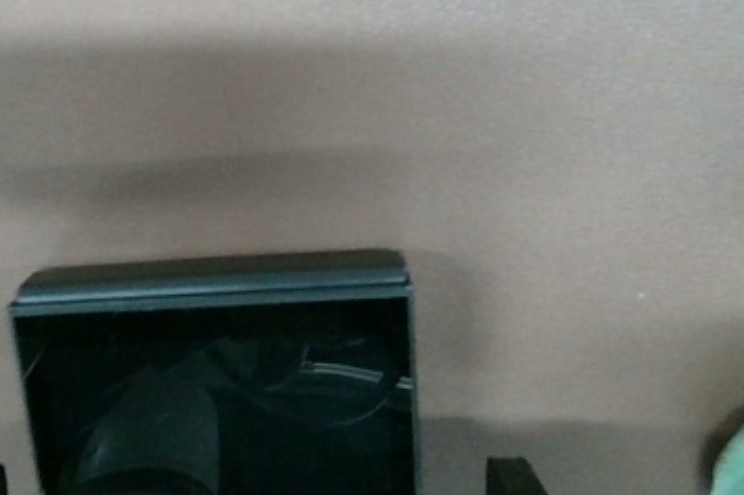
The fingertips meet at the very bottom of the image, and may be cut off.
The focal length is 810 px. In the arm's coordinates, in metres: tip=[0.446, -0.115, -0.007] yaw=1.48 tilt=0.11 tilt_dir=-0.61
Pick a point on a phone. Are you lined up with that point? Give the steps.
Phone: at (220, 464)
Where the gripper would land: (248, 477)
Gap right in the image ≈ -0.002 m
Gap up in the image ≈ 0.014 m
Image right, in the arm's axes = (cos(yaw), sin(yaw)) = (cos(1.48), sin(1.48)) = (0.091, 0.996)
Image up, in the arm's axes = (-sin(yaw), cos(yaw)) = (-0.996, 0.091)
Move = gap right * image right + gap up * image up = -0.002 * (0.091, 0.996) + 0.014 * (-0.996, 0.091) = (-0.014, -0.001) m
Goal = tip + move = (0.446, -0.115) + (-0.014, -0.001) = (0.432, -0.116) m
Distance to move = sqrt((-0.014)^2 + (-0.001)^2) = 0.014 m
Lined up (within 0.02 m)? 0.014 < 0.02, so yes
